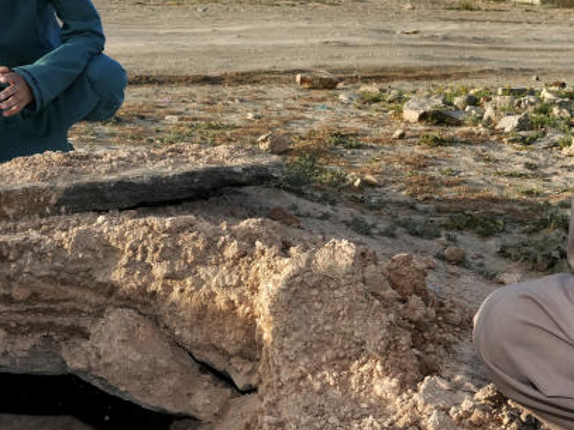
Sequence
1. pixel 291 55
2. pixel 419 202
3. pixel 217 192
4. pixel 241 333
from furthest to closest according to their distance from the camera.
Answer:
pixel 291 55 → pixel 419 202 → pixel 217 192 → pixel 241 333

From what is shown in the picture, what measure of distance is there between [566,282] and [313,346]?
0.77 metres

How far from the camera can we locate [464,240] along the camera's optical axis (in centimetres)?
465

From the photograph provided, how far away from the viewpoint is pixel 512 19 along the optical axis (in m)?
15.6

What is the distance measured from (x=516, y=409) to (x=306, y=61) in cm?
741

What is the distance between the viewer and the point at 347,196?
508cm

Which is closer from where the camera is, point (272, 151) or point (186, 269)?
point (186, 269)

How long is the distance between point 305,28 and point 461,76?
308 centimetres

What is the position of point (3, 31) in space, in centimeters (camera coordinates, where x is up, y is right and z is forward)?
(87, -134, 420)

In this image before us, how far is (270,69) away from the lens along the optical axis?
9099 millimetres

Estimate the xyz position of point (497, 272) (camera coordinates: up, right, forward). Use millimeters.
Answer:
(-260, 917, 4248)

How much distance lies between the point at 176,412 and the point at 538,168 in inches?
152

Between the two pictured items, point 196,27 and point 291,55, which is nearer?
point 291,55

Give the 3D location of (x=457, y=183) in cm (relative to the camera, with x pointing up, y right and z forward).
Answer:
(18, 100, 566)

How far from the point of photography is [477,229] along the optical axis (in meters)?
4.81

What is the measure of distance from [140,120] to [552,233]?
10.6 feet

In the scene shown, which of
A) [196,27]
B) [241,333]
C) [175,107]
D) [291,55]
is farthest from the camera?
[196,27]

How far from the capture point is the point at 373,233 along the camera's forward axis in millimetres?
4498

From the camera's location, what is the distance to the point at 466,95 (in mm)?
8082

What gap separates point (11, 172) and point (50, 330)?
0.93m

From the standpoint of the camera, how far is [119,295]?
2.90 metres

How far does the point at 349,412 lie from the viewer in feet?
8.36
